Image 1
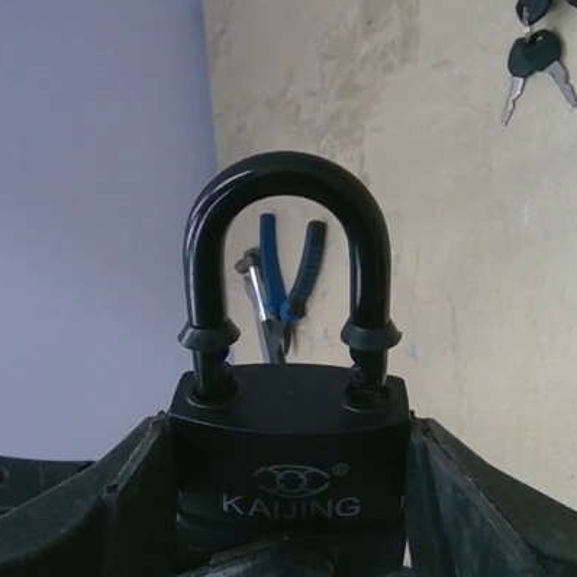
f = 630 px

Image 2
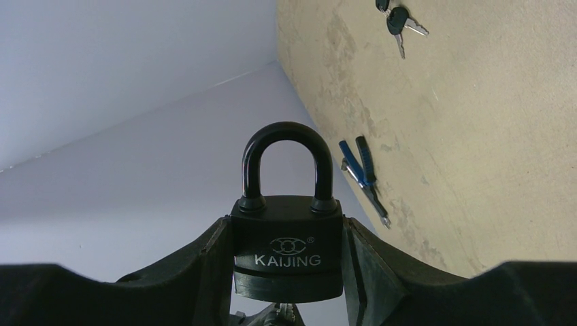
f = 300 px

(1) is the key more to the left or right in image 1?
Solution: right
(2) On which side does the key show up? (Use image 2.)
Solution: right
